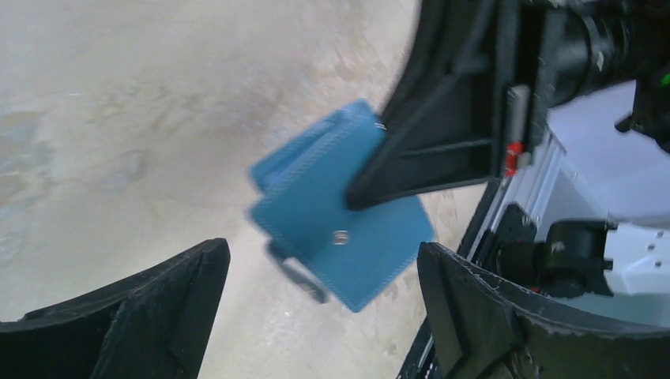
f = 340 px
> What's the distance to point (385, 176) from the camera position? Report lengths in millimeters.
Roughly 179 mm
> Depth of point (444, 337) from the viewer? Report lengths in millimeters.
Roughly 111 mm
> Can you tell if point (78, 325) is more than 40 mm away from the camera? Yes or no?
Yes
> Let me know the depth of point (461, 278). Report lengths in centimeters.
Roughly 10.1 cm
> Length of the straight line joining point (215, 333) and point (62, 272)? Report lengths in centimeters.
Roughly 13.1 cm
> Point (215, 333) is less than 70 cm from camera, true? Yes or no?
Yes
